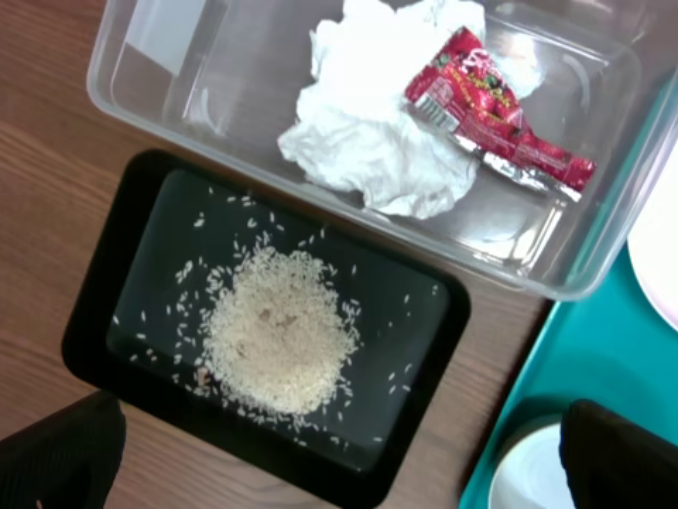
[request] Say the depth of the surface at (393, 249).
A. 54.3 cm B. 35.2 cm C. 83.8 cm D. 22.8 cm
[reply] B.
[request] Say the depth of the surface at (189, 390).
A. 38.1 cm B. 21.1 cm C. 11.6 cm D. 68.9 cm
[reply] A.
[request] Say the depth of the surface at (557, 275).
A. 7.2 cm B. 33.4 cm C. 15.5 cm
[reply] B.
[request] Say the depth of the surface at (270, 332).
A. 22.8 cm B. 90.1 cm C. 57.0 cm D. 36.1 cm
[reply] D.
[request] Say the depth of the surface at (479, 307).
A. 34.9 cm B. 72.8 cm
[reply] A.
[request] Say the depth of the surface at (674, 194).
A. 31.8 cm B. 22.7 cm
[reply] A.
